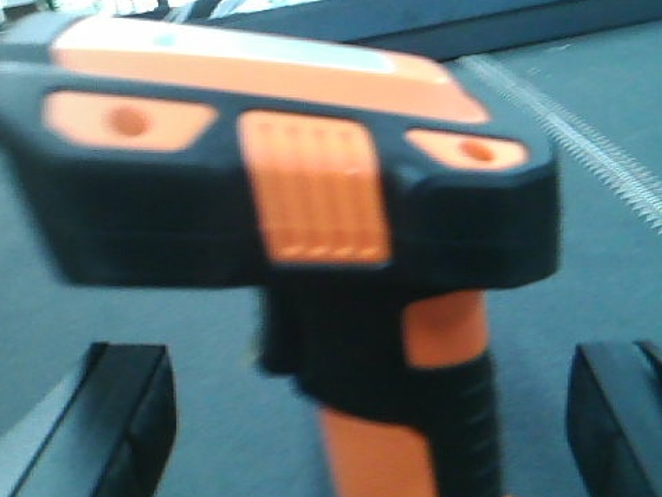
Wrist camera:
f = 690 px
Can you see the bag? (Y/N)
N
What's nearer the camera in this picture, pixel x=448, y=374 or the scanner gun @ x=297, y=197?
the scanner gun @ x=297, y=197
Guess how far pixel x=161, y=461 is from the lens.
12.5 cm
